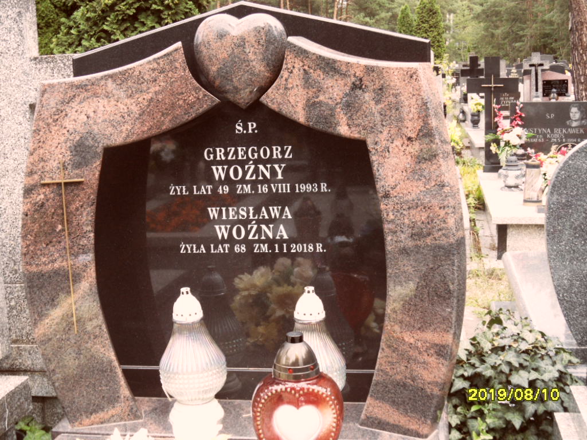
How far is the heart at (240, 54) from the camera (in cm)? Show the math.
Opposite edges: (244, 16), (244, 108)
Actual size ≈ 22.1 cm
Size in pixels = 108 − 16 = 92 px
Focal length ≈ 850 px
Distance from the camera = focal length × actual size / size in pixels = 850 × 22.1 / 92 = 204.2 cm
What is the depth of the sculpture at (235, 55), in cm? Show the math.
Opposite edges: (244, 16), (244, 108)
Actual size ≈ 22.2 cm
Size in pixels = 108 − 16 = 92 px
Distance from the camera = focal length × actual size / size in pixels = 850 × 22.2 / 92 = 205.1 cm
